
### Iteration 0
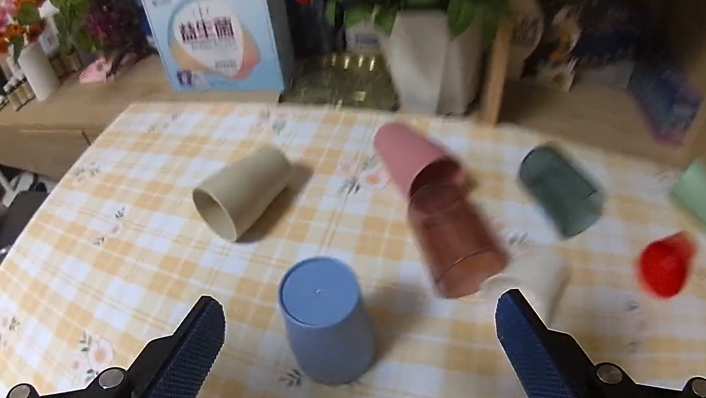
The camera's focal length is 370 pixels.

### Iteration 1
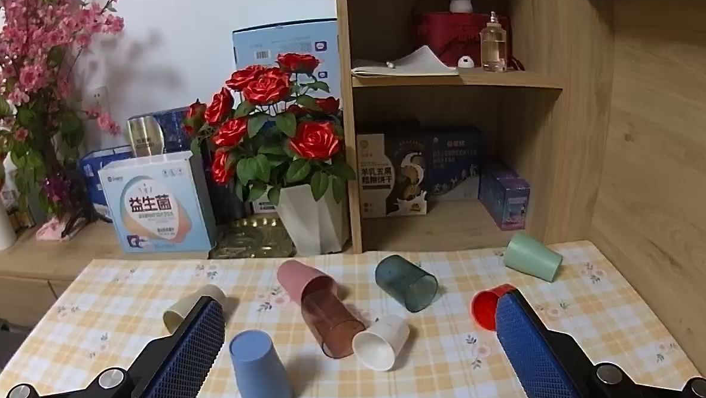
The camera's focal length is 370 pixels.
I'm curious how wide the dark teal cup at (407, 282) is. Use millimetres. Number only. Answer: 70
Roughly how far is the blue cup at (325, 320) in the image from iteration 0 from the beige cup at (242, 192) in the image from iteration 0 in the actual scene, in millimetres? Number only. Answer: 192
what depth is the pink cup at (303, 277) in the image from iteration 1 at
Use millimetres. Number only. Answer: 580
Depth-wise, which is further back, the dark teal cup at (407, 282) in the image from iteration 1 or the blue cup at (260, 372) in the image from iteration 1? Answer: dark teal cup
